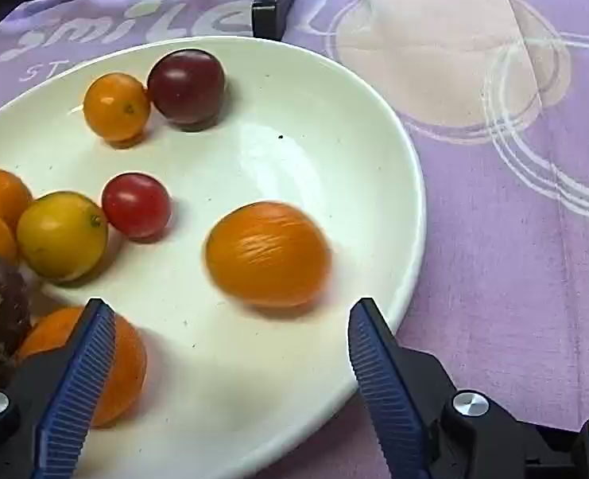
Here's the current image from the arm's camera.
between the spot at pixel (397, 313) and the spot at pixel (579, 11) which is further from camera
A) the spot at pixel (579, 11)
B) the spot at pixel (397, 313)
A)
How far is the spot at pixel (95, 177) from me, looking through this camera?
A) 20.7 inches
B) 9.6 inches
B)
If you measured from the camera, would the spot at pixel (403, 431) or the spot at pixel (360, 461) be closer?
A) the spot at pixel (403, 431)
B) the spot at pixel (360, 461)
A)
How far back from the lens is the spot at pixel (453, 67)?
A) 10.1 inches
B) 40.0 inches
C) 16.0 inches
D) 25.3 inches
A)
